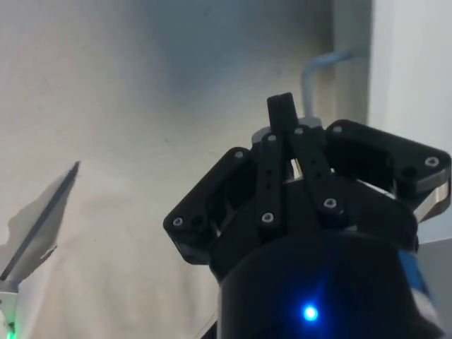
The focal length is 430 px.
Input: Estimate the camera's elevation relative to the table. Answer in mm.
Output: 415 millimeters.
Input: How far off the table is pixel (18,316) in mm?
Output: 25 millimeters.
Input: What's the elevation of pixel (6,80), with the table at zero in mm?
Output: 0 millimeters.
